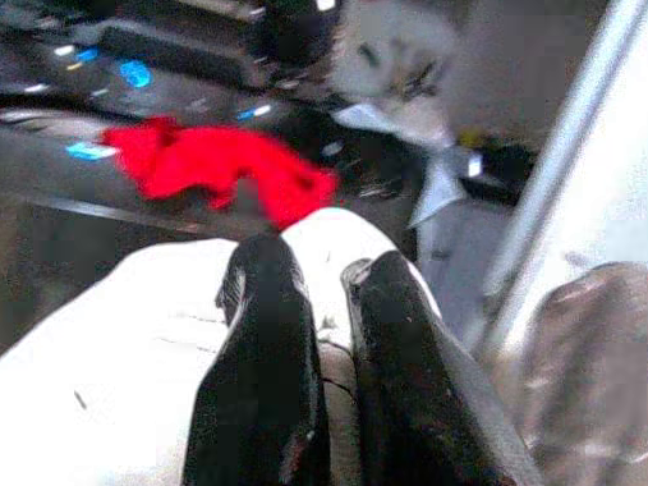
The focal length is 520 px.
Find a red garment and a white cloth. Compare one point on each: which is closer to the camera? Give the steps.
Red garment: at (169, 157), depth: about 40.3 cm
White cloth: at (55, 448), depth: about 9.0 cm
Compare the depths: 9.0 < 40.3
Closer to the camera: white cloth
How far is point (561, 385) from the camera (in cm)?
23.4
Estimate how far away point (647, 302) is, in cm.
22.5
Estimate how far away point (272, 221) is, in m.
0.428
